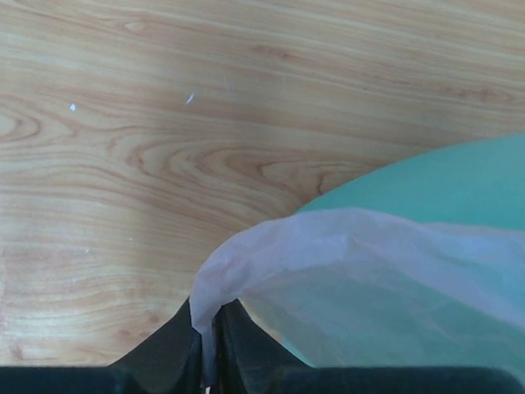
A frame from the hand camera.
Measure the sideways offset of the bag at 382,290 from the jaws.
8.2 centimeters to the right, more or less.
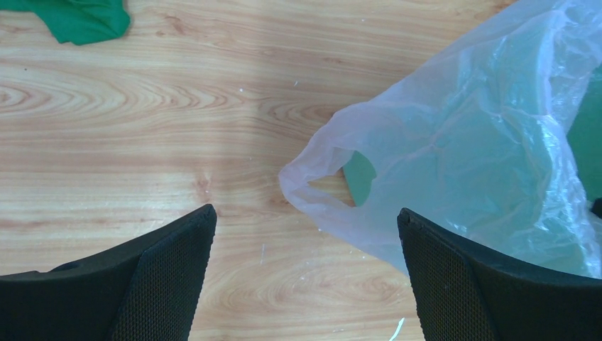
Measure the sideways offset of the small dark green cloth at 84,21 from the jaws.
21.9 centimeters to the left, more or less.
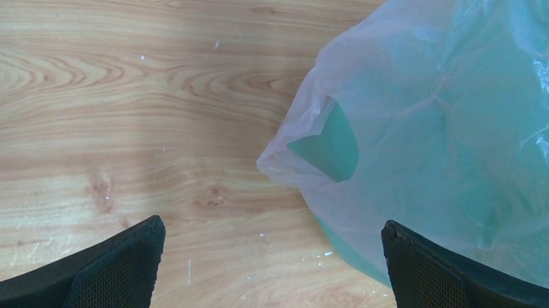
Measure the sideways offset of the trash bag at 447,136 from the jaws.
5.8 centimeters to the right, more or less.
